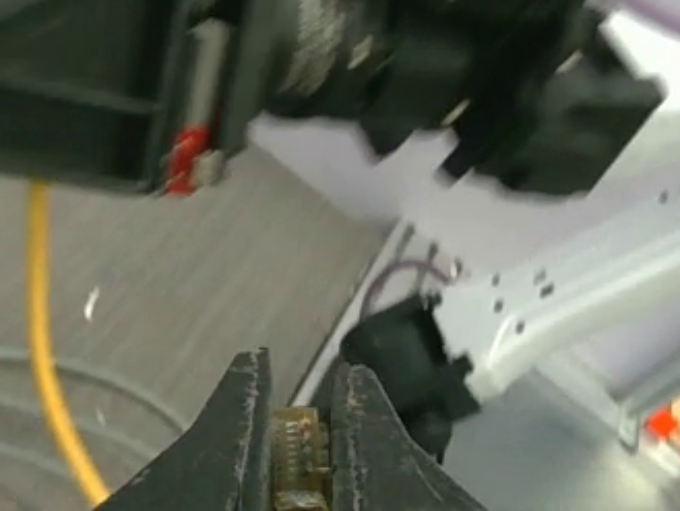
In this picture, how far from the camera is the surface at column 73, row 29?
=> 22.7 centimeters
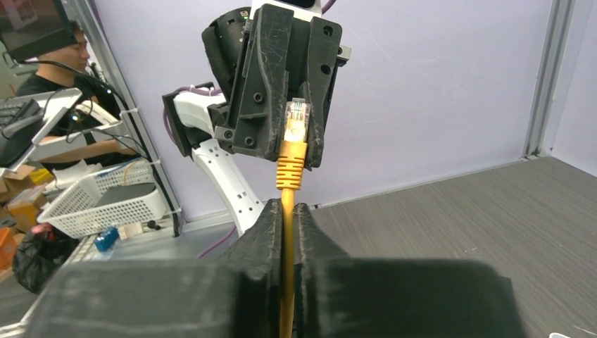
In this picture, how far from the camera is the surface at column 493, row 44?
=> 72.8 centimeters
